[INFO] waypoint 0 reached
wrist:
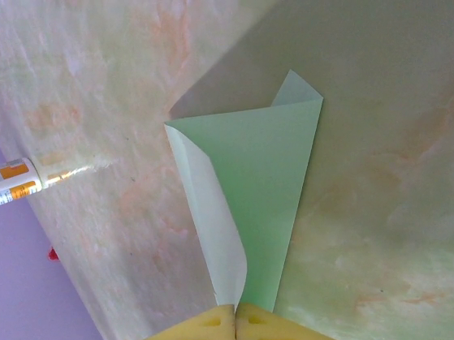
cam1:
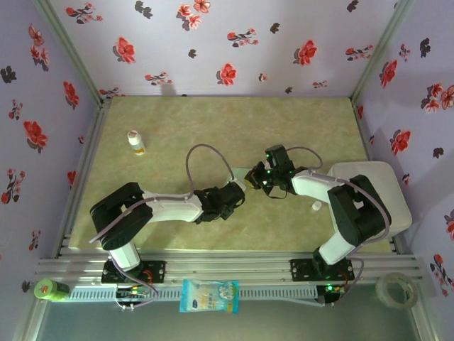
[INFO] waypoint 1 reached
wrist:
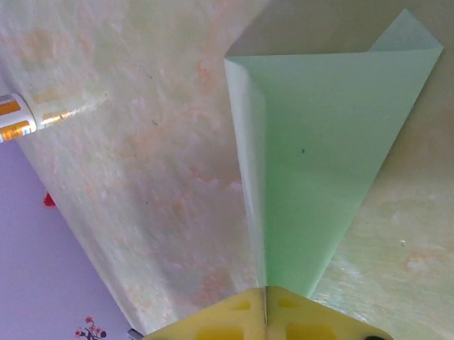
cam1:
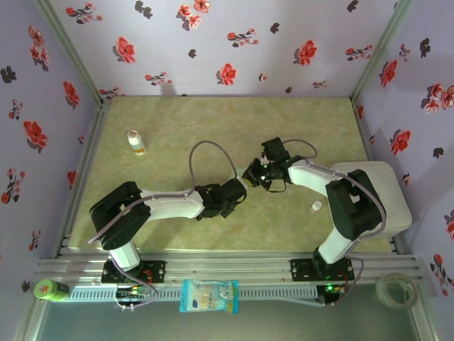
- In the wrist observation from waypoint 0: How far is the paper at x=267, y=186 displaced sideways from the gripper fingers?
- 1.2 cm to the right
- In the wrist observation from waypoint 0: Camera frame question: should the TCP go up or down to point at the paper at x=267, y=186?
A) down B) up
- B
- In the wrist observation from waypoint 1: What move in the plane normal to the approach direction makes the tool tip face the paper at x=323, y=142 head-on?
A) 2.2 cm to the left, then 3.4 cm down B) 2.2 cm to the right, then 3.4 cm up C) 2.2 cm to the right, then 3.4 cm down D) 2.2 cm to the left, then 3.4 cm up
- B
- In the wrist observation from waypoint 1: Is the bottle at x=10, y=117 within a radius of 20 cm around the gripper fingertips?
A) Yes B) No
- B
